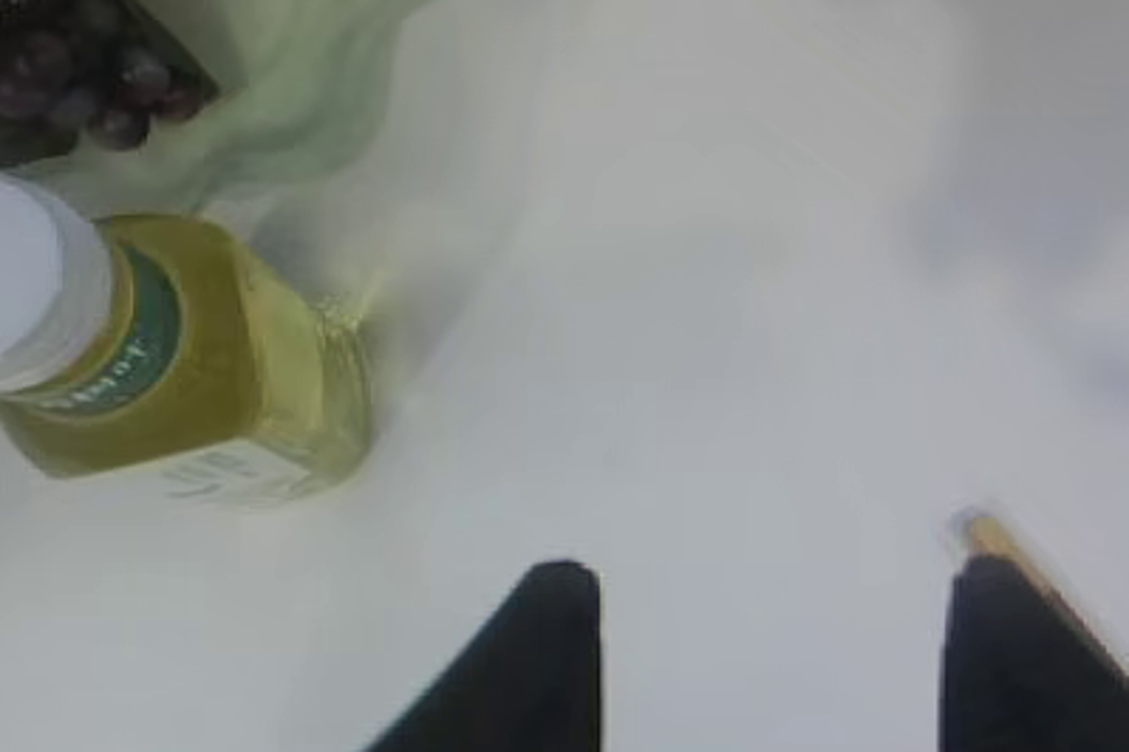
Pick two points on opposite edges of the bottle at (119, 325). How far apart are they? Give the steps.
Real size ≈ 6.1 cm
Endpoints: (88, 472), (144, 215)
Apparent size = √((144 - 88)² + (472 - 215)²) = 263 px
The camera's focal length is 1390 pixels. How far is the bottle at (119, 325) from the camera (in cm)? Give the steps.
Distance = focal length × real size / apparent size = 1390 × 6.1 / 263 = 32.2 cm
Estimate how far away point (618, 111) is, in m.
0.487
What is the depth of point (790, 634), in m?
0.450
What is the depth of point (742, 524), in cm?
45.7
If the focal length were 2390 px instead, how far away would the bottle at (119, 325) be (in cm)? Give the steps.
Distance = focal length × real size / apparent size = 2390 × 6.1 / 263 = 55.4 cm
